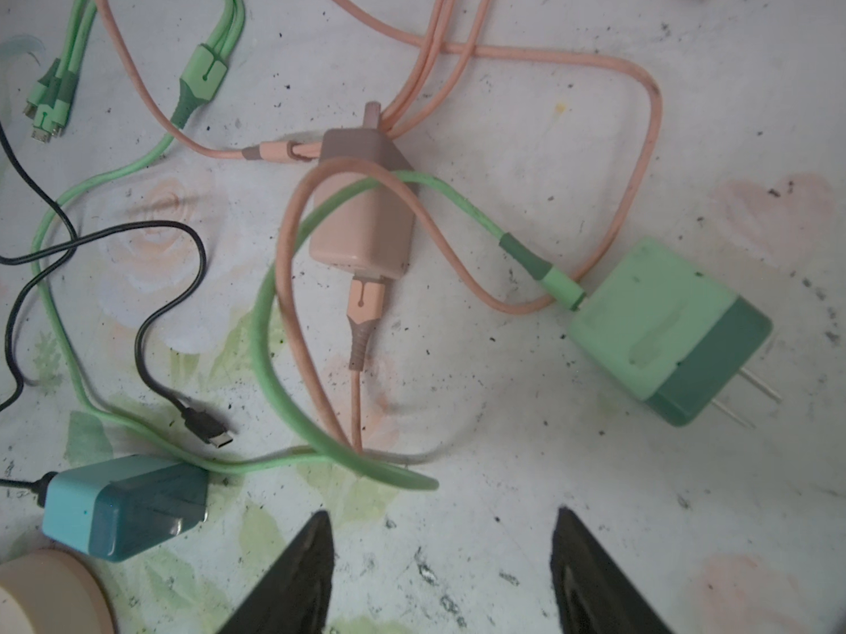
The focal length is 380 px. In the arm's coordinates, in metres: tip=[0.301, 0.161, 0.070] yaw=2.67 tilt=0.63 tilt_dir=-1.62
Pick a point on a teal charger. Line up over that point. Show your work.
Teal charger: pixel (118, 504)
Spot straight below the gripper: (482, 461)
Gap right in the picture: about -0.137 m
Gap up in the picture: about -0.013 m
Picture right, in the arm's axes = (cos(yaw), sin(yaw)) = (cos(2.67), sin(2.67)) = (-0.891, 0.454)
Picture up, in the arm's axes = (-sin(yaw), cos(yaw)) = (-0.454, -0.891)
Move = gap right * picture right + gap up * picture up = -0.137 * (-0.891, 0.454) + (-0.013) * (-0.454, -0.891) = (0.128, -0.051) m
Target = tip + move = (0.301, 0.161) + (0.128, -0.051) = (0.429, 0.110) m
Distance to move = sqrt(0.128^2 + (-0.051)^2) = 0.138 m
Lined up to begin with (within 0.02 m)? 0.138 >= 0.02, so no
